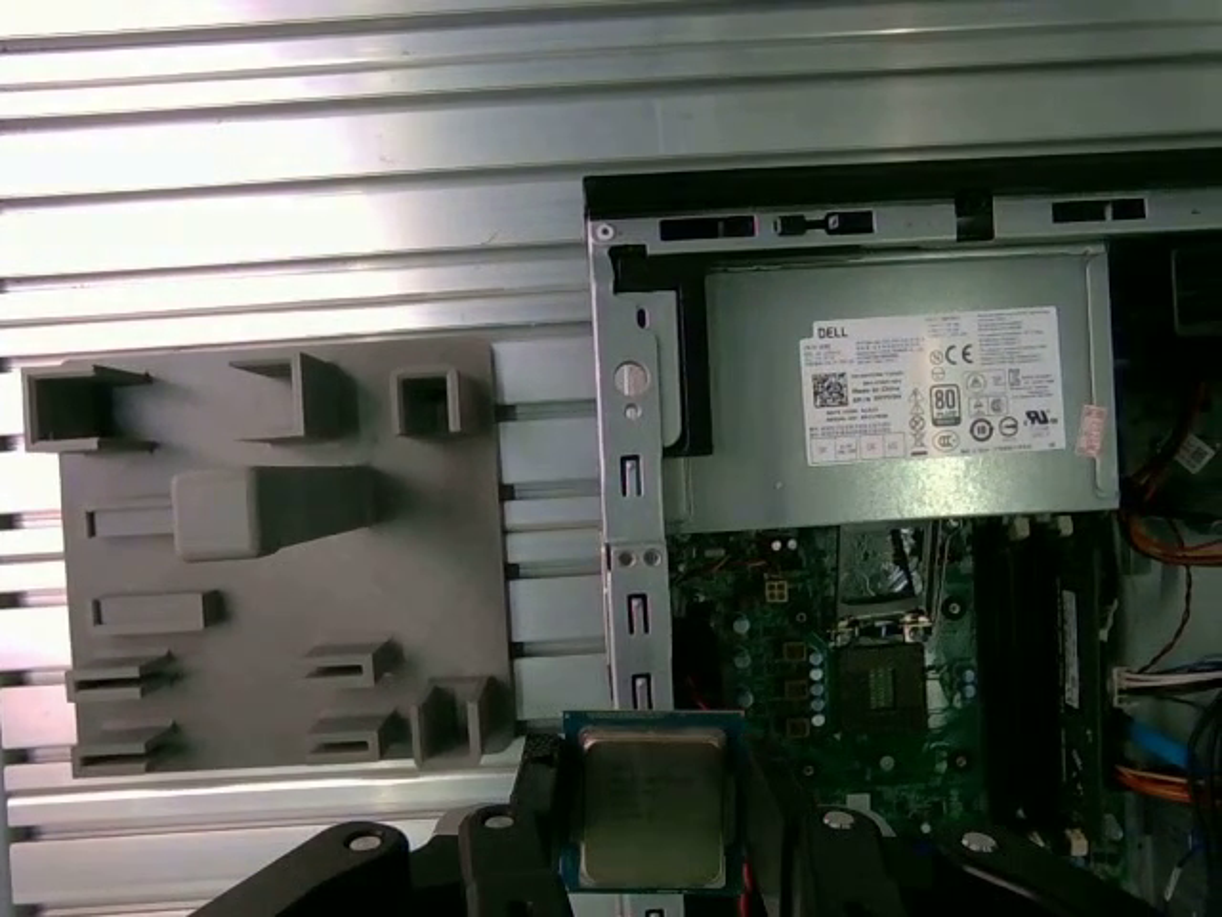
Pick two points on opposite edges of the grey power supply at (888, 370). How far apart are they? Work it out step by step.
Physical size ≈ 7.8 cm
Endpoints: (882, 256), (896, 519)
Size in pixels = √((896 - 882)² + (519 - 256)²) = 263 px
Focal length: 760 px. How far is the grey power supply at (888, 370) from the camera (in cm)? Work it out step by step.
Depth = focal length × physical size / size in pixels = 760 × 7.8 / 263 = 22.5 cm
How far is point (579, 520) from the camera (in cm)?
38.0
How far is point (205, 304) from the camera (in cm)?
37.9
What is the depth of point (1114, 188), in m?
0.212
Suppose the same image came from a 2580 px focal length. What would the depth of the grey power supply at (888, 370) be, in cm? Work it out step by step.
Depth = focal length × physical size / size in pixels = 2580 × 7.8 / 263 = 76.5 cm
